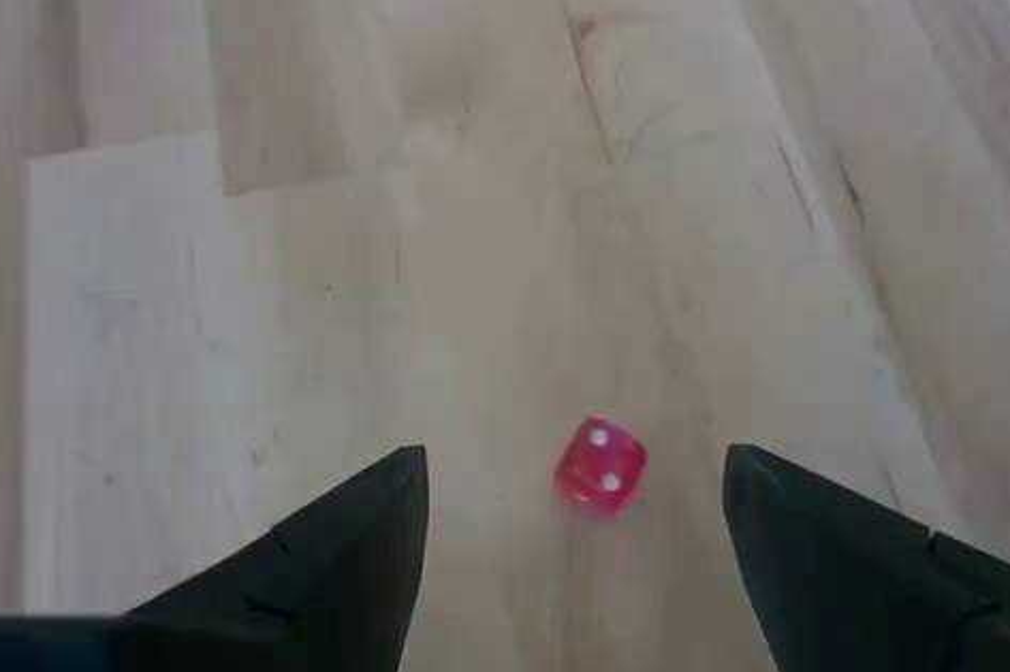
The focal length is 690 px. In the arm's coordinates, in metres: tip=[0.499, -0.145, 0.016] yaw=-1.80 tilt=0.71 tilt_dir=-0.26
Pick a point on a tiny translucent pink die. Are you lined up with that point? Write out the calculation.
Tiny translucent pink die: at (598, 464)
Spot straight below the gripper: (569, 493)
Error right in the picture ~ 0.006 m
Error up in the picture ~ 0.005 m
Picture right, in the arm's axes = (cos(yaw), sin(yaw)) = (cos(-1.80), sin(-1.80)) = (-0.227, -0.974)
Picture up, in the arm's axes = (-sin(yaw), cos(yaw)) = (0.974, -0.227)
Move = error right * picture right + error up * picture up = 0.006 * (-0.227, -0.974) + 0.005 * (0.974, -0.227) = (0.004, -0.007) m
Target = tip + move = (0.499, -0.145) + (0.004, -0.007) = (0.503, -0.152) m
Distance to move = sqrt(0.004**2 + (-0.007)**2) = 0.008 m
Lined up (within 0.02 m)? 0.008 < 0.02, so yes
